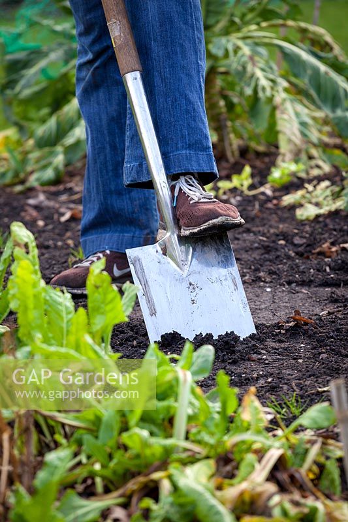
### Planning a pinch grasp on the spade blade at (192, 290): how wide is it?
0.21 m wide.

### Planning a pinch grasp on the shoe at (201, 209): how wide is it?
0.11 m wide.

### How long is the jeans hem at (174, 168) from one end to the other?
around 0.21 m

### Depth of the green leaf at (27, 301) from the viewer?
1.56 m, roughly.

